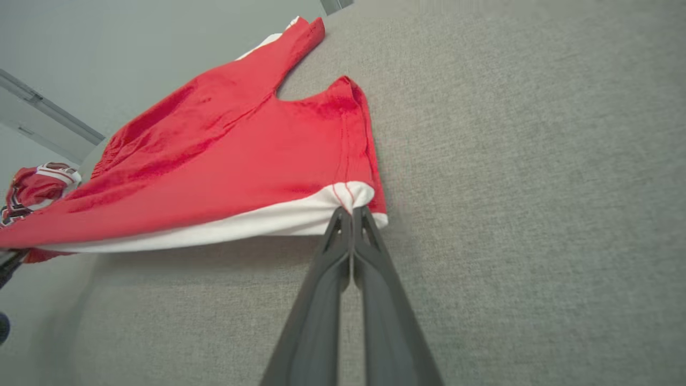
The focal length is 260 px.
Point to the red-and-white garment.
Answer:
[35, 184]

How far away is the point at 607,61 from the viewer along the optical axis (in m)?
0.144

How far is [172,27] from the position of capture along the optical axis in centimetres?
63.5

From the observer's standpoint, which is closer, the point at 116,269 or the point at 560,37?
the point at 560,37

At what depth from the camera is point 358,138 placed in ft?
0.592

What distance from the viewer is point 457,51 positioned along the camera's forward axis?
0.196m

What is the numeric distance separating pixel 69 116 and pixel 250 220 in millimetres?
1068

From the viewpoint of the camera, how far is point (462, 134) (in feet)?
0.520

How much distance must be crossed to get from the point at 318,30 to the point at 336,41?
0.091 feet

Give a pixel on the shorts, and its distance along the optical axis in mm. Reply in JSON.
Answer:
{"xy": [214, 177], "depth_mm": 209}

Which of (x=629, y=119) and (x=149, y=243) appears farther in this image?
(x=149, y=243)

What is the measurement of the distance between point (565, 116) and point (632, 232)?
68 millimetres

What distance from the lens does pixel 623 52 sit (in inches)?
5.61

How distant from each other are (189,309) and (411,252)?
160 millimetres

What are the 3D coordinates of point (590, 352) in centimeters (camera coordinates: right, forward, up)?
(9.3, 9.3, -6.0)

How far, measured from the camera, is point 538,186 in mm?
128

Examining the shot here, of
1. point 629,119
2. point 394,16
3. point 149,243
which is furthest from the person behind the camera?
point 394,16

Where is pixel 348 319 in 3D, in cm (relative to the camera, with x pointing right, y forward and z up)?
(0.4, 13.9, -6.8)

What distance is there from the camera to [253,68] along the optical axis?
29.1 centimetres
